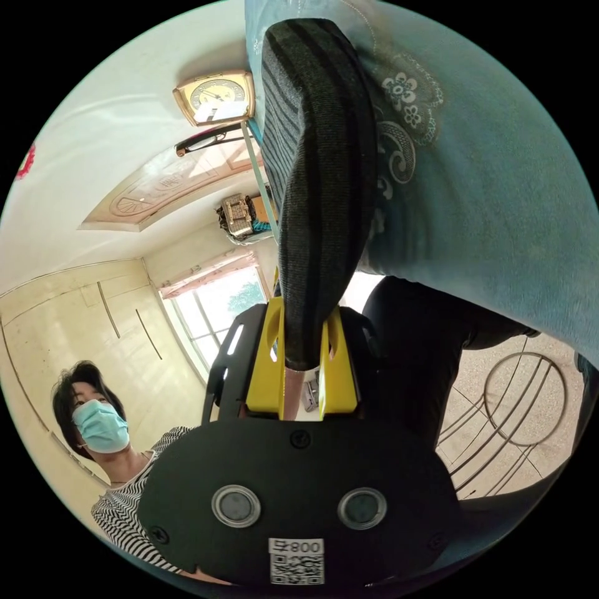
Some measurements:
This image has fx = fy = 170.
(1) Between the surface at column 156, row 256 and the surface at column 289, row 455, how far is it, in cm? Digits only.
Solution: 427.1
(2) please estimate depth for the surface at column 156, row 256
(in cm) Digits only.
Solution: 285.6
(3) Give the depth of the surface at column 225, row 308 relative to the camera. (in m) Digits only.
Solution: 3.668
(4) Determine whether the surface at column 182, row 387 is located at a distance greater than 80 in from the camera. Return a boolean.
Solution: True
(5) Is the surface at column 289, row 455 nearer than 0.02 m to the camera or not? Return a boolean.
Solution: False
